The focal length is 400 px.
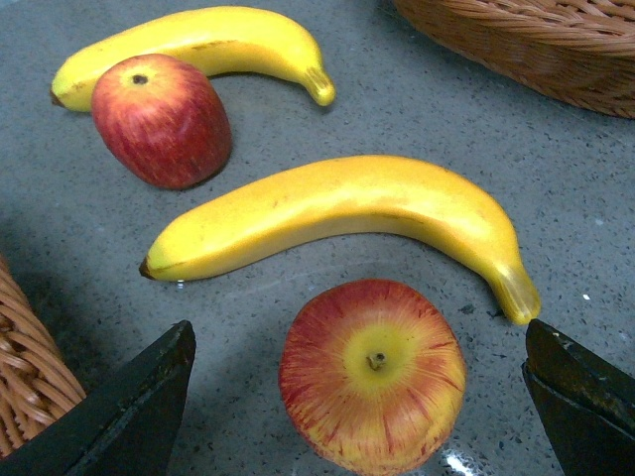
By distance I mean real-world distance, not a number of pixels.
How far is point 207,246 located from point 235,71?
16.3cm

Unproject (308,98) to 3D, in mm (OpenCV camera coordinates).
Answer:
(-6, -100, 272)

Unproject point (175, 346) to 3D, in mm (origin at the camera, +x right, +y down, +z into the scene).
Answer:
(-31, 22, 85)

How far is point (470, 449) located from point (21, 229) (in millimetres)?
271

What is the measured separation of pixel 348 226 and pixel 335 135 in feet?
0.259

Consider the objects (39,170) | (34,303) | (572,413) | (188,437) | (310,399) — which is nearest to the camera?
(572,413)

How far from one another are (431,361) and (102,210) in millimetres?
209

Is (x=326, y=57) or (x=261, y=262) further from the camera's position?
(x=326, y=57)

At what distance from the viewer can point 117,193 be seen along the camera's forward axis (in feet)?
0.801

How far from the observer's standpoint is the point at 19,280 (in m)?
0.220

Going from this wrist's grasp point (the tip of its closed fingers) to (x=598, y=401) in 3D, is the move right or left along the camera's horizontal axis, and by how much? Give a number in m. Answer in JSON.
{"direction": "right", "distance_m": 0.046}

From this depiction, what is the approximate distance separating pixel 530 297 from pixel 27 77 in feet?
1.242

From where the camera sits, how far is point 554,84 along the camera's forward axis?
244 mm

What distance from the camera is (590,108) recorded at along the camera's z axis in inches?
9.67

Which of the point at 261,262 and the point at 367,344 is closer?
the point at 367,344

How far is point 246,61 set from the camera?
0.883 ft

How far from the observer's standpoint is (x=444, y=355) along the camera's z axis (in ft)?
0.414

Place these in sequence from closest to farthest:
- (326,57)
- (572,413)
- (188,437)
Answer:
(572,413) → (188,437) → (326,57)

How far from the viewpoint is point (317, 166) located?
0.644 feet

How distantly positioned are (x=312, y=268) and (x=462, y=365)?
0.329ft

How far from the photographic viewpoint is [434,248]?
21.2 cm

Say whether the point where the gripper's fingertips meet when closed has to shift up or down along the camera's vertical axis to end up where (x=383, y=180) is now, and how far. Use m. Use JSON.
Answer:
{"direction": "up", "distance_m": 0.052}

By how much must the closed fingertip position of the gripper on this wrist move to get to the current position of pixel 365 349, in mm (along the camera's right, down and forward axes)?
(7, 13, 28)

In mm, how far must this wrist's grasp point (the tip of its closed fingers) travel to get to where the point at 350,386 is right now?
32

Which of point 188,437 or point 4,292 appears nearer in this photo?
point 4,292

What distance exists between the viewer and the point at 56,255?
22.6cm

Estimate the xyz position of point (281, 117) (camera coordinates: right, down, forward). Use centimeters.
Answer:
(-2.4, -8.5, 26.5)
